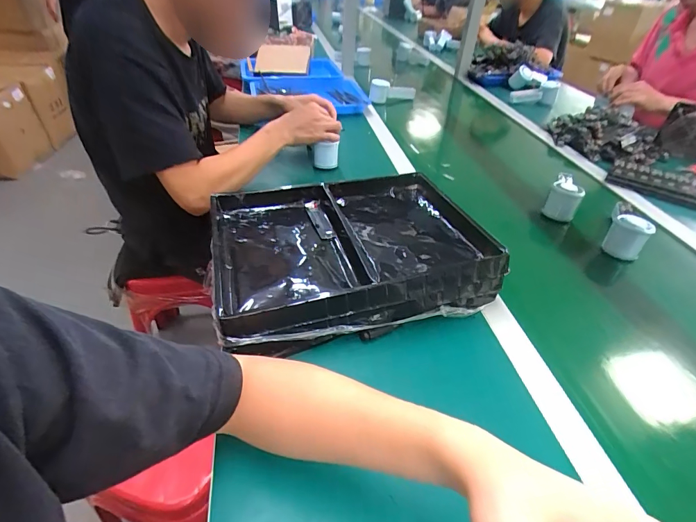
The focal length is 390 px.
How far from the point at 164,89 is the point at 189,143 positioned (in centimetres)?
8.9

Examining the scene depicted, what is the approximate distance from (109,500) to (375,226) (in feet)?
2.016

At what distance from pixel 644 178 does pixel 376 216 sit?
662 millimetres

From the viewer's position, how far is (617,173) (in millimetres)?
842

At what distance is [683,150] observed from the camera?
3.134ft

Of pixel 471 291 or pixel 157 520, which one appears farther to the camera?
pixel 157 520

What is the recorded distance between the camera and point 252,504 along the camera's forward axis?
335mm

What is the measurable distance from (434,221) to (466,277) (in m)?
0.157

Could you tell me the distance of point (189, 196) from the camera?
665mm

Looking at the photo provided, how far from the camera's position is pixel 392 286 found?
1.502 ft

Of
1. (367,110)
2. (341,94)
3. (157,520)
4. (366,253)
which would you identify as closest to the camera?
(366,253)

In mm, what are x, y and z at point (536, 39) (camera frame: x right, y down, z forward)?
(853, -1006, 1748)

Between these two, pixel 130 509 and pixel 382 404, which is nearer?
pixel 382 404

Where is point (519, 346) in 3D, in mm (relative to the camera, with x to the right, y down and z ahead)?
(238, 118, 535)

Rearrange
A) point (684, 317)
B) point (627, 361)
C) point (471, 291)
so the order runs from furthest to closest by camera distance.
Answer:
point (627, 361), point (684, 317), point (471, 291)

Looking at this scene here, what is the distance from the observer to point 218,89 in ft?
3.340

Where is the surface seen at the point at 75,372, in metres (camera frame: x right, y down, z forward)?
(-0.157, 0.064, 0.221)

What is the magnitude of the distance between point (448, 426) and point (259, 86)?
1.247 meters

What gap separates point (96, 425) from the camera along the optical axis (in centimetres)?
22.9

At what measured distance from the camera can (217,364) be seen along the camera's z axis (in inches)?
12.71

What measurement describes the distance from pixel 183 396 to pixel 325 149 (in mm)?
614

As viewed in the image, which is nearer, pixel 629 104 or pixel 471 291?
pixel 471 291

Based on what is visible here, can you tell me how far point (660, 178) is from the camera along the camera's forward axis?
86.0 cm
